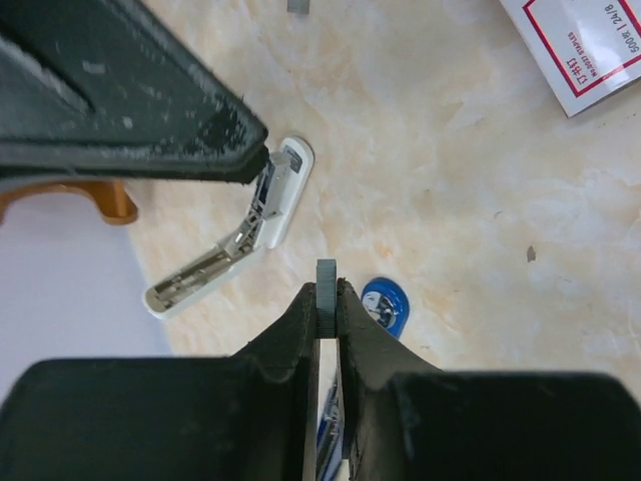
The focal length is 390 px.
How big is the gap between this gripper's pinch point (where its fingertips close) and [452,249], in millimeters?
113

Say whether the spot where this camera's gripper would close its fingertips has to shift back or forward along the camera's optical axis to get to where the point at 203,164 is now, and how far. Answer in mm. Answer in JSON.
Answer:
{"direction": "back", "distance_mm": 61}

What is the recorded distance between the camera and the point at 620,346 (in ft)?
0.613

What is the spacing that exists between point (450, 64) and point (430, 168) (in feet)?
0.182

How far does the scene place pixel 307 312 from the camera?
0.109 meters

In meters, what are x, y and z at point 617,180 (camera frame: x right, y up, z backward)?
(0.126, 0.026, -0.167)

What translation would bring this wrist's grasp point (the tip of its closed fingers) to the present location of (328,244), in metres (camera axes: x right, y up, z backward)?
(0.001, 0.017, -0.156)

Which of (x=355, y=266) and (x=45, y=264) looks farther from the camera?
(x=45, y=264)

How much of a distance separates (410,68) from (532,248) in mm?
116

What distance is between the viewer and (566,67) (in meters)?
0.150

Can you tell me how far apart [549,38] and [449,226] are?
10.6 centimetres

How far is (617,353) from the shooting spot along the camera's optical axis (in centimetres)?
18.8

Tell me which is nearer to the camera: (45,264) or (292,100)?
(292,100)

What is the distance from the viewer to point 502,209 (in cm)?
20.5

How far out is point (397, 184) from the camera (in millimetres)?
245

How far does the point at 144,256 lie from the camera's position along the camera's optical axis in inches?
23.40

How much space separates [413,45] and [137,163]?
17.5 cm

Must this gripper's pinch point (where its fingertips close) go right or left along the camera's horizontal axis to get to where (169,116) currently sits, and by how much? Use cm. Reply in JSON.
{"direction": "left", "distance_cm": 3.4}

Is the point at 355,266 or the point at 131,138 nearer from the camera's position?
the point at 131,138

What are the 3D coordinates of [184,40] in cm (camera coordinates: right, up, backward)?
(-12.7, 18.0, -34.9)

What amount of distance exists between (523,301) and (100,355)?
615mm

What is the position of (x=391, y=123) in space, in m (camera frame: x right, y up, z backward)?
(0.039, 0.070, -0.234)

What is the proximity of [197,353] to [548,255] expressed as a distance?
508 mm

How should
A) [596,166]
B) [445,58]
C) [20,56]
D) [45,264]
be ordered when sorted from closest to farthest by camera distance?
[20,56] → [596,166] → [445,58] → [45,264]

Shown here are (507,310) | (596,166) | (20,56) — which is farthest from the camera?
(507,310)

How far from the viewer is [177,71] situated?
3.28 inches

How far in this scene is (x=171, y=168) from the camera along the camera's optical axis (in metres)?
0.091
